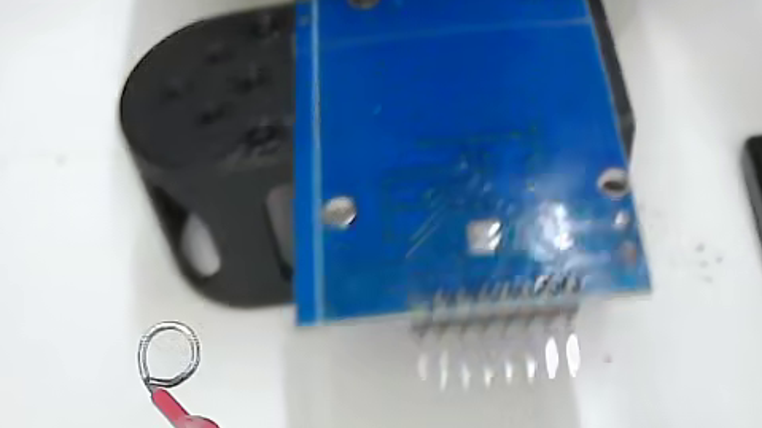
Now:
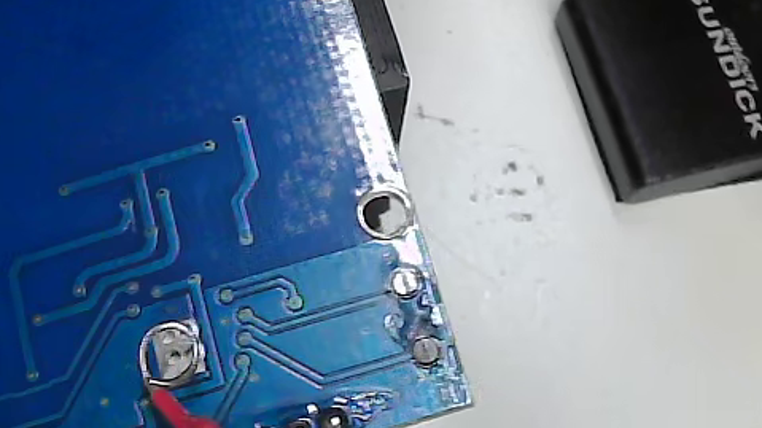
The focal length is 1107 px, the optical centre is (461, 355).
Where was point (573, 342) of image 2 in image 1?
[731, 360]
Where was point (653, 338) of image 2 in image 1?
out of view
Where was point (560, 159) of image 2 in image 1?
[734, 246]
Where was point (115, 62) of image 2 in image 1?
[459, 87]
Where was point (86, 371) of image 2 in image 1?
[423, 238]
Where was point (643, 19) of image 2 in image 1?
out of view
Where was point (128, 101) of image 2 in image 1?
[466, 107]
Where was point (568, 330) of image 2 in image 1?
[729, 351]
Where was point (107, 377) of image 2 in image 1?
[436, 243]
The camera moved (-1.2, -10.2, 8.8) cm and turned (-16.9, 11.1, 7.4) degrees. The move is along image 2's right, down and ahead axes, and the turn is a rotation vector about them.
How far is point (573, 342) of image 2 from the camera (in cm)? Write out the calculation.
Match in image 1: (731, 360)
Lens distortion: too large to triangulate
Depth ≈ 24.5 cm
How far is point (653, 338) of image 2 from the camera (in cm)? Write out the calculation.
Match in image 1: out of view, so can't triangulate
Depth ≈ 24.8 cm
